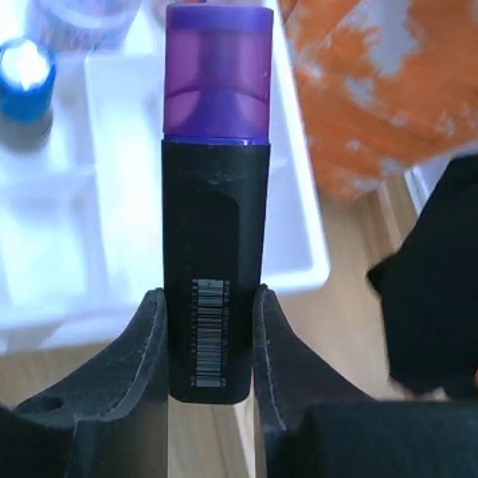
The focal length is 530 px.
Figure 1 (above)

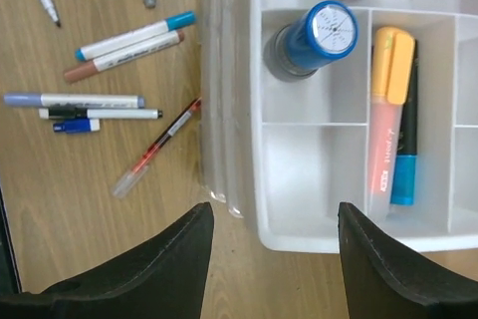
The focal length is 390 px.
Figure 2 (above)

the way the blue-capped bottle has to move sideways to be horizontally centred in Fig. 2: left.
